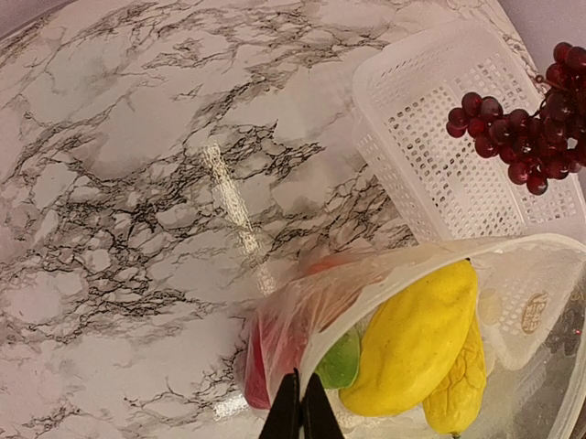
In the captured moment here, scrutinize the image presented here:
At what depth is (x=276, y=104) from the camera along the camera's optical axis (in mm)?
310

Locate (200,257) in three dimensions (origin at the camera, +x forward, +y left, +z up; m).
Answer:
(0.281, 0.092, -0.030)

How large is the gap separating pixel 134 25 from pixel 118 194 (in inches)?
8.12

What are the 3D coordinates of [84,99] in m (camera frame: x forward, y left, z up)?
(0.258, 0.230, 0.136)

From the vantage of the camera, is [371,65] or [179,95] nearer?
[371,65]

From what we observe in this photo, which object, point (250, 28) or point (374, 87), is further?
point (250, 28)

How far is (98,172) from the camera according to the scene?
260 millimetres

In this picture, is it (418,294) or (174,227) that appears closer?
(418,294)

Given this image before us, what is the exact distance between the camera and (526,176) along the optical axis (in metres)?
0.205

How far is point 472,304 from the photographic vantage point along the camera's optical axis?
0.161 meters

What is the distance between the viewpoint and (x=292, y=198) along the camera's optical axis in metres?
0.307

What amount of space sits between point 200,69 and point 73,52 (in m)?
0.164

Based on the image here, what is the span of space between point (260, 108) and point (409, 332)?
256 mm

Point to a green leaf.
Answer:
(341, 361)

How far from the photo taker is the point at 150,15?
280 mm

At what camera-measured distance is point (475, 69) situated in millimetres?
329

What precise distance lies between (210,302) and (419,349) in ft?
0.655

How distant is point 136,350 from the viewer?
25.8 centimetres
